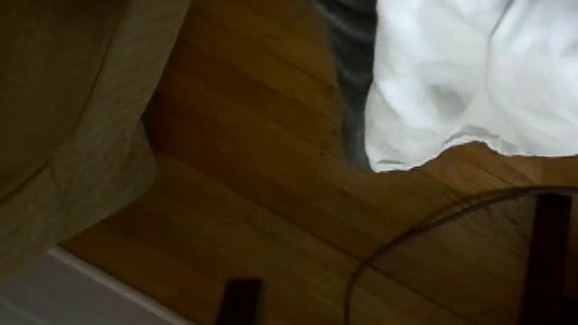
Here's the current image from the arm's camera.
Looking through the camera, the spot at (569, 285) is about 1.29 metres away.
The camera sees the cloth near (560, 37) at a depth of 0.39 metres.
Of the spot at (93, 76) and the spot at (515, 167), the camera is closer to the spot at (93, 76).
